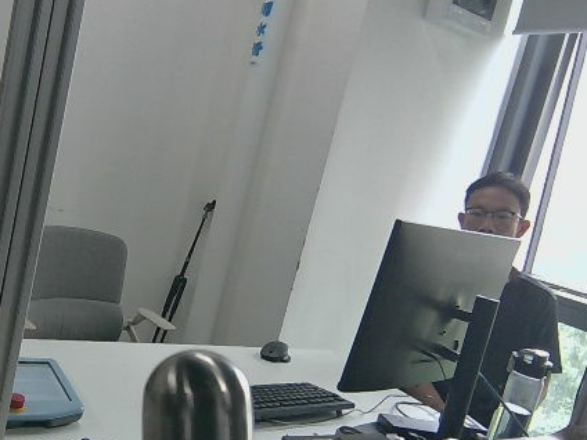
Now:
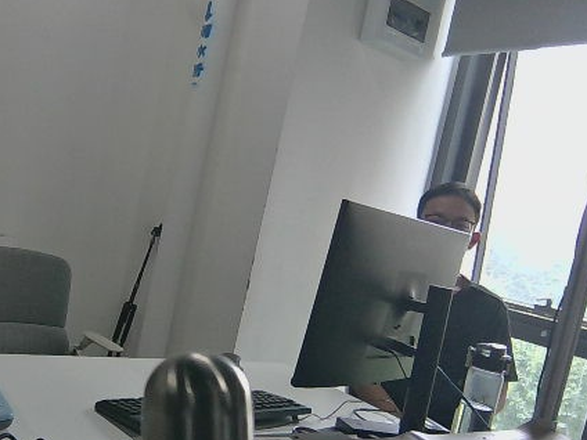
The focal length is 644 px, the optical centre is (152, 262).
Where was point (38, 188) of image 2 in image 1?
[95, 165]
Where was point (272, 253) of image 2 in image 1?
[323, 235]
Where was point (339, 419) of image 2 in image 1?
[381, 416]
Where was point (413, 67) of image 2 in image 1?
[479, 45]
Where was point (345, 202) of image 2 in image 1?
[398, 222]
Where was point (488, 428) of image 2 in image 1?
[523, 432]
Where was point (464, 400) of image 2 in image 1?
[503, 404]
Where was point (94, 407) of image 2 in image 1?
hidden
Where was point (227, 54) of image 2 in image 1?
[286, 33]
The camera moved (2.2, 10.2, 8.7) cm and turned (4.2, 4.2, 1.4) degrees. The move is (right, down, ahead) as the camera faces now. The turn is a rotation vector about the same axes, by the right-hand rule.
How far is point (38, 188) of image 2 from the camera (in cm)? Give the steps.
In image 1: (95, 165)
Lens distortion: small
Corrected for the turn = (95, 165) rotated by (-4.2, -4.2, -1.4) degrees = (46, 214)
Disparity in y = 214 - 188 = 26 px
Pixels from centre = 214 - 262 = -48 px
Depth = (focal length * move down - pixels from centre * move ahead) / disparity = (644 * 10.2 - (-48) * 8.7) / 26 = (6568.8 - (-417.6)) / 26 = 6986.4 / 26 = 268.7 cm
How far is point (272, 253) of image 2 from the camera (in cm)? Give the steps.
In image 1: (323, 235)
Lens distortion: small
Corrected for the turn = (323, 235) rotated by (-4.2, -4.2, -1.4) degrees = (273, 279)
Disparity in y = 279 - 253 = 26 px
Pixels from centre = 279 - 262 = 17 px
Depth = (focal length * move down - pixels from centre * move ahead) / disparity = (644 * 10.2 - 17 * 8.7) / 26 = (6568.8 - 147.9) / 26 = 6420.9 / 26 = 247.0 cm
